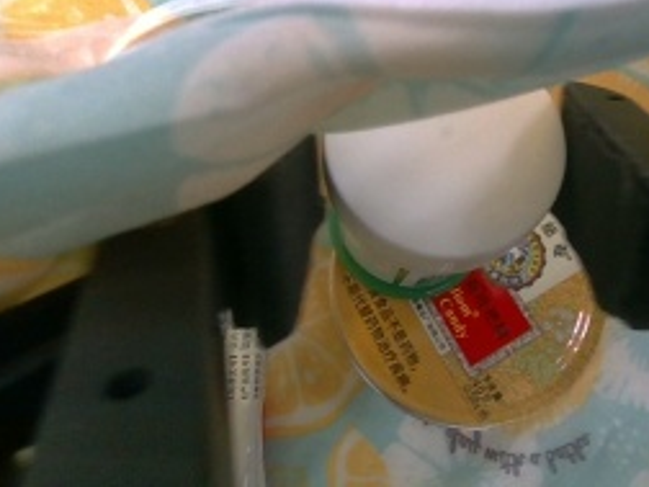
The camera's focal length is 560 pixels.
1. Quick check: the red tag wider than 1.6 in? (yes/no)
no
